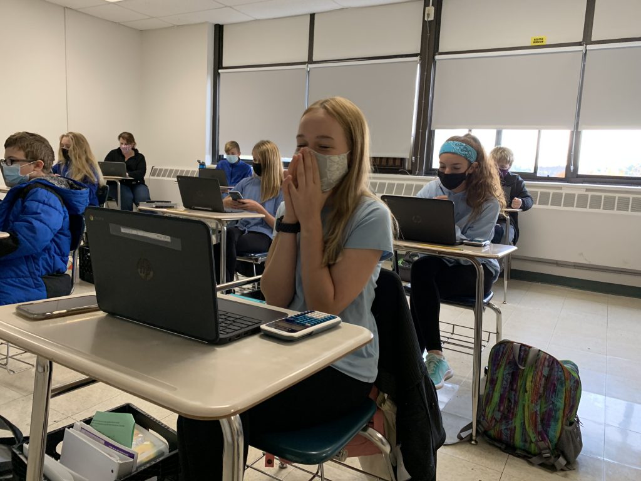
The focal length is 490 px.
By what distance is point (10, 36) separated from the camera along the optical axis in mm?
5852

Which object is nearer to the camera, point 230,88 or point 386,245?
point 386,245

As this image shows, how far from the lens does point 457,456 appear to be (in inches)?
71.7

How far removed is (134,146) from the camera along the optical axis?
6.79m

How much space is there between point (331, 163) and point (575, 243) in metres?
4.09

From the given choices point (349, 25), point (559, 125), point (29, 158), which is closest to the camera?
point (29, 158)

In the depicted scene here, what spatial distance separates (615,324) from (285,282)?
3185 mm

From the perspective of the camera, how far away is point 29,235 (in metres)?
1.88

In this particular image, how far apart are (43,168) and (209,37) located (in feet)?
16.7

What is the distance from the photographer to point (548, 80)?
467cm

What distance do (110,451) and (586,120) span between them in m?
4.72

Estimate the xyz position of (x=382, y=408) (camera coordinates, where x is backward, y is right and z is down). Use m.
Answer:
(-1.16, 0.15, 0.39)

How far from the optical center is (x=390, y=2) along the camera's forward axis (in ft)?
17.7

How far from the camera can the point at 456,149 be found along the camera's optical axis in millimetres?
2381

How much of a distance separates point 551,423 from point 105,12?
23.1ft

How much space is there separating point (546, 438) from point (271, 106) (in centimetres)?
544

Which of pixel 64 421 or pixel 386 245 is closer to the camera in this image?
pixel 386 245

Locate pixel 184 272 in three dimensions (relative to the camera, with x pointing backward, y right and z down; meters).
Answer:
(-0.79, -0.21, 0.05)

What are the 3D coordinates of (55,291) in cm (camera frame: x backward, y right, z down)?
(-203, -109, 21)

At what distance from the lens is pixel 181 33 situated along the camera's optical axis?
6977mm

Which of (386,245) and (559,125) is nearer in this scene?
(386,245)

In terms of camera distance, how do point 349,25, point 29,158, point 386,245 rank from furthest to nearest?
point 349,25 → point 29,158 → point 386,245

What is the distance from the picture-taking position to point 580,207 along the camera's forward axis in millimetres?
4531
